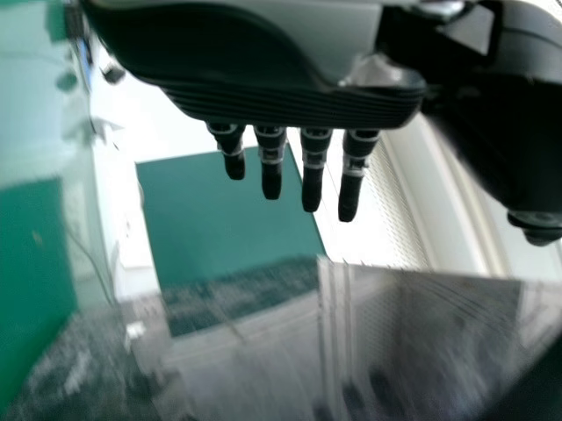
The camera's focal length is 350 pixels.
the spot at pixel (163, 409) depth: 4in
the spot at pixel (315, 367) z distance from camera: 5in
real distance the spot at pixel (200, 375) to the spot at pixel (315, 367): 2in
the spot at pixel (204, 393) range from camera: 5in
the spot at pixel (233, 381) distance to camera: 5in
